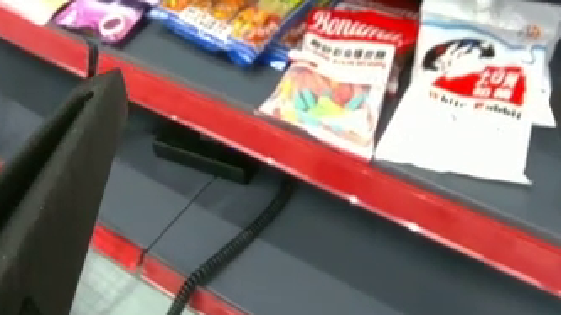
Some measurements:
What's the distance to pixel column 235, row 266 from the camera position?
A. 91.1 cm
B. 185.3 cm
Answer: A. 91.1 cm
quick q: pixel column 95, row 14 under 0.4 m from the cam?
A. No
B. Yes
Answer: A. No
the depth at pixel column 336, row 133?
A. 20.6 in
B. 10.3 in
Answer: A. 20.6 in
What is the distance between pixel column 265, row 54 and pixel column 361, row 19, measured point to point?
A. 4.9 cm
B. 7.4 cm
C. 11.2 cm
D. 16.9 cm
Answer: C. 11.2 cm
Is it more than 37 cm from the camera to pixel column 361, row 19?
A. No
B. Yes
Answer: B. Yes
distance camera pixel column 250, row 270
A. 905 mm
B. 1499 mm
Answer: A. 905 mm
